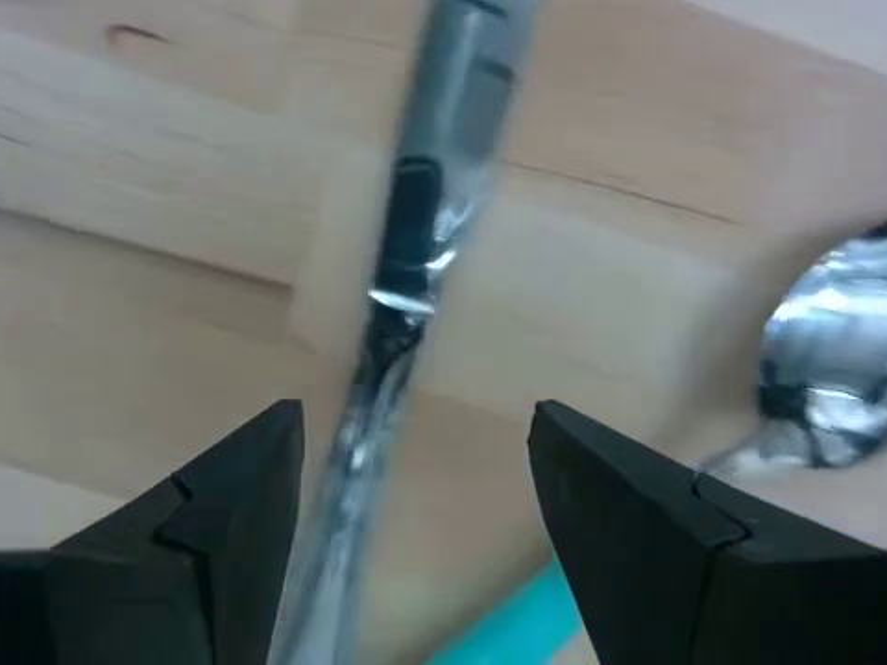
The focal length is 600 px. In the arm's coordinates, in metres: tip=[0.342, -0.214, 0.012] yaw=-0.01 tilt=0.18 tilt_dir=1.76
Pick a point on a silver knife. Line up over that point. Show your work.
Silver knife: pixel (413, 294)
Where the gripper would land: (425, 398)
Error right in the picture ≈ -0.003 m
Error up in the picture ≈ 0.023 m
Picture right, in the arm's axes = (cos(yaw), sin(yaw)) = (cos(-0.01), sin(-0.01)) = (1.000, -0.010)
Picture up, in the arm's axes = (-sin(yaw), cos(yaw)) = (0.010, 1.000)
Move = error right × picture right + error up × picture up = -0.003 × (1.000, -0.010) + 0.023 × (0.010, 1.000) = (-0.003, 0.023) m
Goal = tip + move = (0.342, -0.214) + (-0.003, 0.023) = (0.339, -0.191) m
Distance to move = √((-0.003)² + 0.023²) = 0.023 m
Lined up before the move (within 0.02 m)? 0.023 ≥ 0.02, so no
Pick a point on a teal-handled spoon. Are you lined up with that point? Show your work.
Teal-handled spoon: pixel (852, 342)
Where the gripper would land: (425, 398)
Error right in the picture ≈ 0.088 m
Error up in the picture ≈ 0.013 m
Picture right, in the arm's axes = (cos(yaw), sin(yaw)) = (cos(-0.01), sin(-0.01)) = (1.000, -0.010)
Picture up, in the arm's axes = (-sin(yaw), cos(yaw)) = (0.010, 1.000)
Move = error right × picture right + error up × picture up = 0.088 × (1.000, -0.010) + 0.013 × (0.010, 1.000) = (0.088, 0.012) m
Goal = tip + move = (0.342, -0.214) + (0.088, 0.012) = (0.430, -0.202) m
Distance to move = √(0.088² + 0.012²) = 0.089 m
Lined up (within 0.02 m)? 0.089 ≥ 0.02, so no
